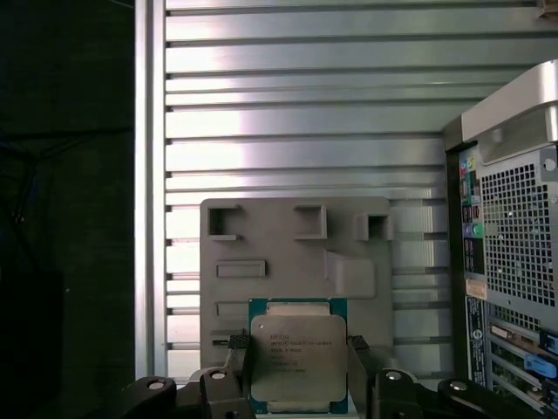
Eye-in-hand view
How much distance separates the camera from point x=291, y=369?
152 mm
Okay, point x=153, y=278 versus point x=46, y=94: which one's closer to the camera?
Point x=153, y=278
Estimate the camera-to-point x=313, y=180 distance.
407 mm
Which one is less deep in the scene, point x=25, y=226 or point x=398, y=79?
Point x=398, y=79
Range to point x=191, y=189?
409 mm
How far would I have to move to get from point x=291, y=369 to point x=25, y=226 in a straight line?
1420 mm
